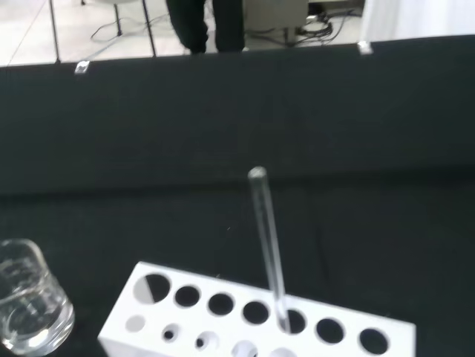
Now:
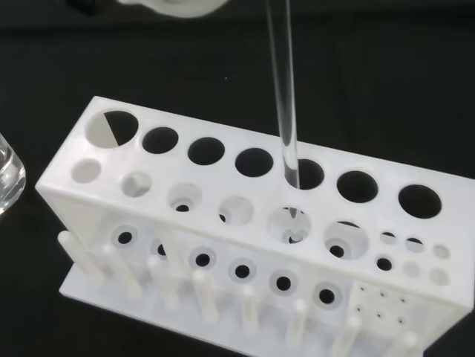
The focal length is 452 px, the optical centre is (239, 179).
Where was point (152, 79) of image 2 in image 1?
[172, 230]
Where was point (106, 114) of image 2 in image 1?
[147, 276]
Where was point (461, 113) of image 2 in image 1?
[413, 253]
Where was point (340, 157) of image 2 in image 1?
[317, 307]
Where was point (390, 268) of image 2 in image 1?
out of view
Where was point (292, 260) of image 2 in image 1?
out of view
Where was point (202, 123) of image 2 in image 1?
[217, 281]
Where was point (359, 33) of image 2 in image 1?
[332, 187]
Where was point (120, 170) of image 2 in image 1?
[159, 322]
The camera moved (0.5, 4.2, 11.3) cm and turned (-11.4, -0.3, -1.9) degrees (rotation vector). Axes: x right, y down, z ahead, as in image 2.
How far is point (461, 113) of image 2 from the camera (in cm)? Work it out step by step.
In image 1: (413, 253)
Lens distortion: small
Without the rotation = (413, 253) rotated by (11.4, 0.3, 1.9) degrees = (412, 168)
Disparity in y = 168 - 113 = 55 px
Pixels from centre = 168 - 179 = -11 px
Depth = (focal length * move down - pixels from centre * move ahead) / disparity = (452 * 4.2 - (-11) * 11.3) / 55 = (1898.4 - (-124.3)) / 55 = 2022.7 / 55 = 36.8 cm
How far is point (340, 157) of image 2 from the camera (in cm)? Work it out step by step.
In image 1: (317, 307)
Lens distortion: small
Without the rotation = (317, 307) rotated by (11.4, 0.3, 1.9) degrees = (314, 216)
Disparity in y = 216 - 157 = 59 px
Pixels from centre = 216 - 179 = 37 px
Depth = (focal length * move down - pixels from centre * move ahead) / disparity = (452 * 4.2 - 37 * 11.3) / 59 = (1898.4 - 418.1) / 59 = 1480.3 / 59 = 25.1 cm
